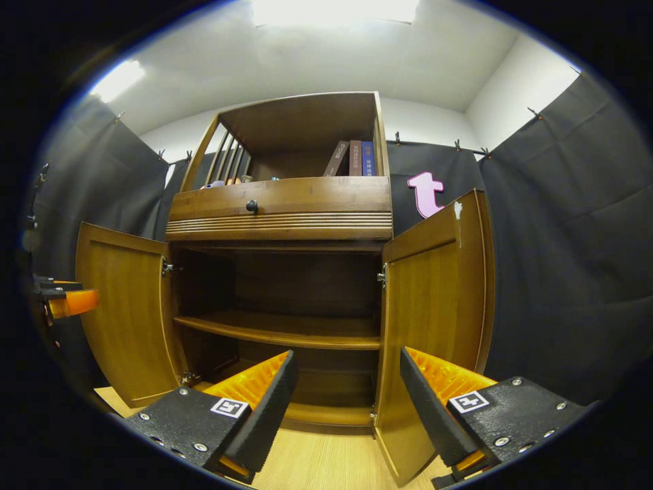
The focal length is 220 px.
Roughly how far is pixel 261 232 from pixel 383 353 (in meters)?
0.376

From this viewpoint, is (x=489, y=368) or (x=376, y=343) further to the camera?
(x=489, y=368)

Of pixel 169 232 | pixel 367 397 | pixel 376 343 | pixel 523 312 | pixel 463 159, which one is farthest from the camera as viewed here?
pixel 463 159

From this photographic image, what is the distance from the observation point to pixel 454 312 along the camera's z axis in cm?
15.5

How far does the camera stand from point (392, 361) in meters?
0.326

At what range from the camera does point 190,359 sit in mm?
505

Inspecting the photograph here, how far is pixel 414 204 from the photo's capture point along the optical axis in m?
0.980

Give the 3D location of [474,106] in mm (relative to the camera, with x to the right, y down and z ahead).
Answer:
(1602, -1804, 1525)

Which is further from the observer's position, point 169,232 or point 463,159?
point 463,159

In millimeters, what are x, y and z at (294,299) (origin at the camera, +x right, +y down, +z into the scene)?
(-124, 233, 791)

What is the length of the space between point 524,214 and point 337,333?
3.367 feet

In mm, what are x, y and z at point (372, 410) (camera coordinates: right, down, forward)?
(122, 555, 457)

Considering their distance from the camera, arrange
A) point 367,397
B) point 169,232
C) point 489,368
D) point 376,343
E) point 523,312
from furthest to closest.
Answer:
1. point 489,368
2. point 523,312
3. point 367,397
4. point 169,232
5. point 376,343

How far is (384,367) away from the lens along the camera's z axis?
365 millimetres

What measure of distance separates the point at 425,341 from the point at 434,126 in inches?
92.30

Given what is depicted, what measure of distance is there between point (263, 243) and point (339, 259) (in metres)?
0.401

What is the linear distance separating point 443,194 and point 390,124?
1293 mm

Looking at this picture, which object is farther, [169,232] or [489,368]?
[489,368]

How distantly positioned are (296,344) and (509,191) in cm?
123.1

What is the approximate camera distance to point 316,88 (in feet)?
5.755

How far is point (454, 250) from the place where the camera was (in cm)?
16.6

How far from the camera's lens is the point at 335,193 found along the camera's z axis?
446mm

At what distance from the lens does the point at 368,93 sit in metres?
0.549
